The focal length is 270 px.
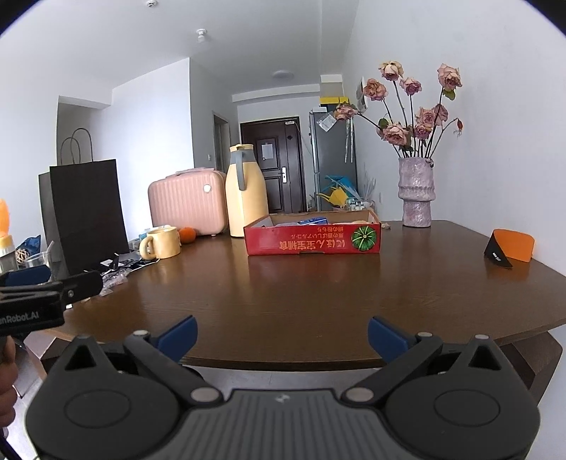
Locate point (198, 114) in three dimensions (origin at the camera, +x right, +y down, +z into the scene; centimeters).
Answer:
(-112.2, -185.1, 299.5)

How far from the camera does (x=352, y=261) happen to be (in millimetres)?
550

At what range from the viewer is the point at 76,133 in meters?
2.891

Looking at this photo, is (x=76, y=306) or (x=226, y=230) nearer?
(x=76, y=306)

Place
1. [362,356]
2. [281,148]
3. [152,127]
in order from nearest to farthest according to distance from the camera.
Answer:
[362,356]
[152,127]
[281,148]

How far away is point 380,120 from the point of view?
2.345ft

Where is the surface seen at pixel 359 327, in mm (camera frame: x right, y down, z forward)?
(95, 91, 312)

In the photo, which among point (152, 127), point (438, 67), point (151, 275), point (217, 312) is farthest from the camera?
point (152, 127)

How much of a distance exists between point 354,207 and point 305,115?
327.1 centimetres

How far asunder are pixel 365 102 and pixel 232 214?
207.5 centimetres

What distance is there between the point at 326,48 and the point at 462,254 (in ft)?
10.759

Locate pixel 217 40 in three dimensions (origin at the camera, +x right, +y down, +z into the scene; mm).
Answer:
(-775, -2496, 2250)

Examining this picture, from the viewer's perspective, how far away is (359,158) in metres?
2.950

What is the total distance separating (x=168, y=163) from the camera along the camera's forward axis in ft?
9.691

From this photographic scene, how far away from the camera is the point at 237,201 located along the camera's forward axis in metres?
0.844

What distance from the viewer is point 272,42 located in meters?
2.475

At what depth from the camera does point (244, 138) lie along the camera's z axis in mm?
4917

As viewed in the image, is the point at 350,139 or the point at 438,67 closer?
the point at 438,67

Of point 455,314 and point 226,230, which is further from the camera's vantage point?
point 226,230

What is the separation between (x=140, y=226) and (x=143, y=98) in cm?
179.4

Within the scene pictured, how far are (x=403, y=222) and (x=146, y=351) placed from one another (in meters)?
0.941

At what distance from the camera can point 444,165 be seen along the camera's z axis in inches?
36.26

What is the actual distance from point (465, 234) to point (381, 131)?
1.404 ft
